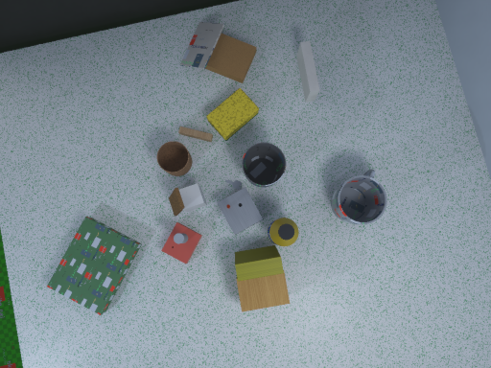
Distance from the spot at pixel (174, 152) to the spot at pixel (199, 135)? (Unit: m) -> 0.071
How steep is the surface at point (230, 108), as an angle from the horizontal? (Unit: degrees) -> 0
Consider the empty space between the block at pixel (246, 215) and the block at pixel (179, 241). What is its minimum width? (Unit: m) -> 0.064
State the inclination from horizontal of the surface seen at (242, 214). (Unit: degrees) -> 0
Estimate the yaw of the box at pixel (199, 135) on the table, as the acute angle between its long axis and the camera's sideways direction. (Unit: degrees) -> 14
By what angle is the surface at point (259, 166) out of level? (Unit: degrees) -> 0
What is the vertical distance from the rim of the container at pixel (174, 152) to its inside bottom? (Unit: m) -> 0.059
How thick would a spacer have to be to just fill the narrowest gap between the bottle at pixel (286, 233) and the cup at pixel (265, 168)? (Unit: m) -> 0.068
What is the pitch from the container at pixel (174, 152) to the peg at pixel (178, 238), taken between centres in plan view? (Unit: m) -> 0.172
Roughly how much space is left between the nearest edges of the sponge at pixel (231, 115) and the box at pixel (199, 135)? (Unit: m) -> 0.014
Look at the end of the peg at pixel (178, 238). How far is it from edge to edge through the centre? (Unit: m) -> 0.021
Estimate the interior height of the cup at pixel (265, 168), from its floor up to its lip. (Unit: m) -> 0.108
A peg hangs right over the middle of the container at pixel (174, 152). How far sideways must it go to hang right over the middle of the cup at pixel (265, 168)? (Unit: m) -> 0.192
